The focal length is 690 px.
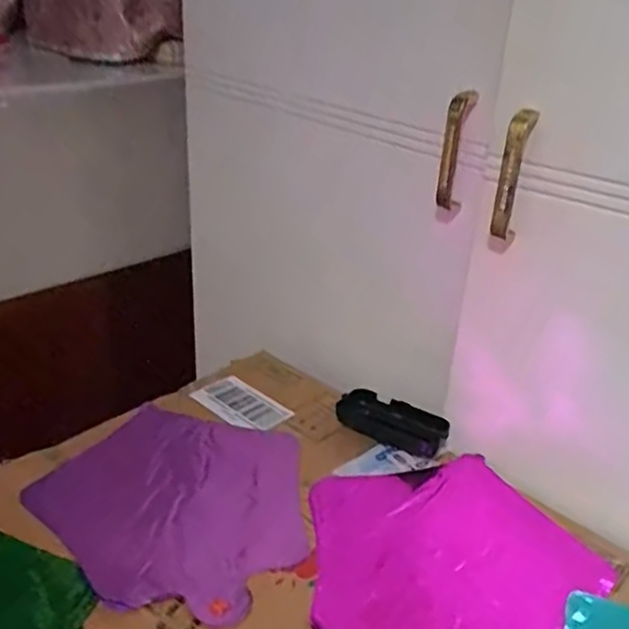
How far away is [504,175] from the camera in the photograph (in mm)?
542

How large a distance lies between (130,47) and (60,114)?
0.42 meters

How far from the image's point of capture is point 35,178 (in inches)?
35.27

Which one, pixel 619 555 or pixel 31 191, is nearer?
pixel 619 555

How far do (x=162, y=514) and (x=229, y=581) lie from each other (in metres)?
0.09

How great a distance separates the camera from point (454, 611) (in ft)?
1.65

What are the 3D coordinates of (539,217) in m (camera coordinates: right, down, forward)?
(0.189, -0.081, 0.582)

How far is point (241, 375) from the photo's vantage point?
0.78 metres

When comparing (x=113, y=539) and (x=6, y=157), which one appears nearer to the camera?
(x=113, y=539)

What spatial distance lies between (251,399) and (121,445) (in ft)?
0.48

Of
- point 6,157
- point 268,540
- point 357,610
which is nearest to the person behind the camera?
point 357,610

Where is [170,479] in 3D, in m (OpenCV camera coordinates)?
(-0.129, 0.148, 0.613)

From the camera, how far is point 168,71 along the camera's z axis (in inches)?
44.72

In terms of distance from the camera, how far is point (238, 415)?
0.70 m

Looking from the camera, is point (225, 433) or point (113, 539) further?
point (225, 433)

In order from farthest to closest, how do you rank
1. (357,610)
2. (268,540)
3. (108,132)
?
(108,132) → (268,540) → (357,610)

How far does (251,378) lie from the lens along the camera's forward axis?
2.544ft

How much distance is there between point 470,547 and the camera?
1.862 feet

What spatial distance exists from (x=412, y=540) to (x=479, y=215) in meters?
0.28

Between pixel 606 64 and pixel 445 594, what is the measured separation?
0.47 m

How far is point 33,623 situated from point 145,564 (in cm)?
8.9

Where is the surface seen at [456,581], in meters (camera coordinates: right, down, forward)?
(0.110, 0.208, 0.531)

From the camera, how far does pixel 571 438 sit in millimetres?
624
